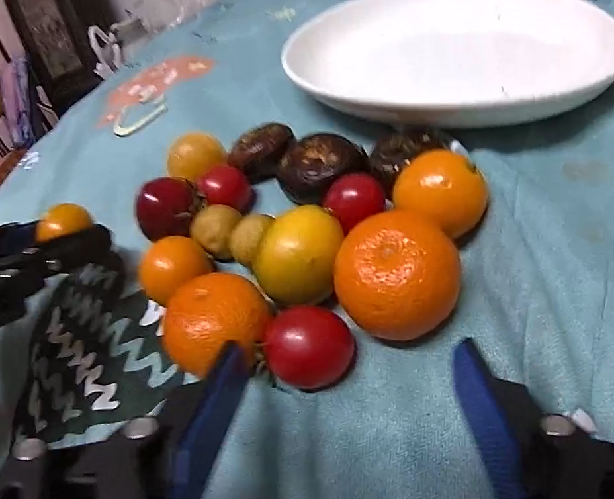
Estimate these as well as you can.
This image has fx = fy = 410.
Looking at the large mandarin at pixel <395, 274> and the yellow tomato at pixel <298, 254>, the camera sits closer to the large mandarin.
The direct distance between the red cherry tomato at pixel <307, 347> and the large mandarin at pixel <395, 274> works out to 0.04 m.
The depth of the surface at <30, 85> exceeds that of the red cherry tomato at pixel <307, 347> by 1.37 m.
